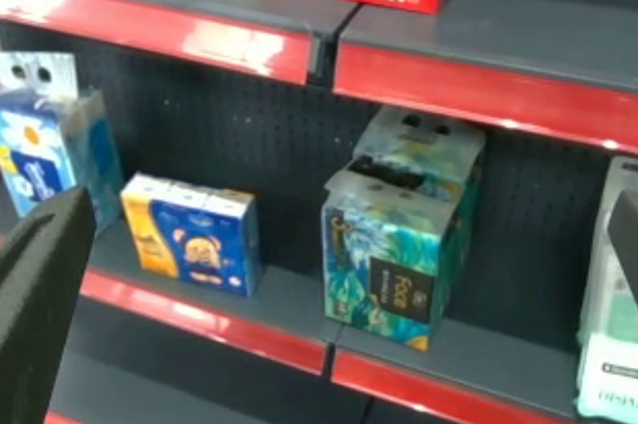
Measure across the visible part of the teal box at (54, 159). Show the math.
Actual span ≈ 15.0 cm
Edges: (3, 173), (114, 143)
Span in the image = √((114 - 3)² + (173 - 143)²) = 115 px
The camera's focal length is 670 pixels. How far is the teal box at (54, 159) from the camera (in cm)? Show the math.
Distance = focal length · actual span / span in the image = 670 · 15.0 / 115 = 87.4 cm
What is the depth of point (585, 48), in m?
0.514
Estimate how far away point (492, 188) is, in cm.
88.6
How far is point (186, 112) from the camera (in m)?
1.008
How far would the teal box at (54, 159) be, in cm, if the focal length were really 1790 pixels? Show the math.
Distance = focal length · actual span / span in the image = 1790 · 15.0 / 115 = 233.5 cm
